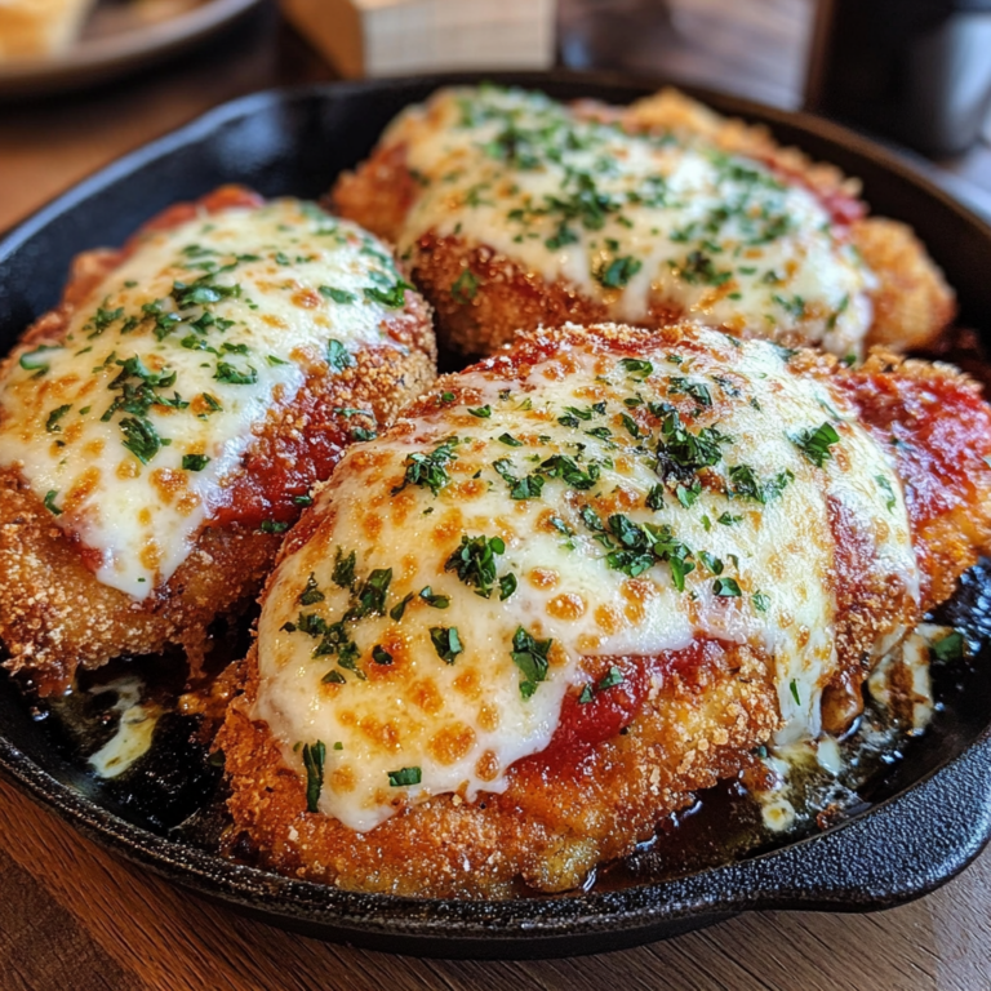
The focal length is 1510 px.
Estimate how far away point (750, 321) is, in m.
0.345
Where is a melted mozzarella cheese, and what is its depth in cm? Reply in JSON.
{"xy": [559, 563], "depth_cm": 27.1}
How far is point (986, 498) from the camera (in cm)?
30.8
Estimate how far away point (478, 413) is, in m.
0.296
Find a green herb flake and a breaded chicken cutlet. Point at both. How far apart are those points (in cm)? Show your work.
Green herb flake: pixel (314, 773), depth: about 26.2 cm
Breaded chicken cutlet: pixel (636, 226), depth: about 36.0 cm
Difference in the image plane: about 13.0 cm
Depth difference = 36.0 - 26.2 = 9.8 cm
Straight-line distance = sqrt(difference in the image plane^2 + depth difference^2) = sqrt(13.0^2 + 9.8^2) = 16.3 cm
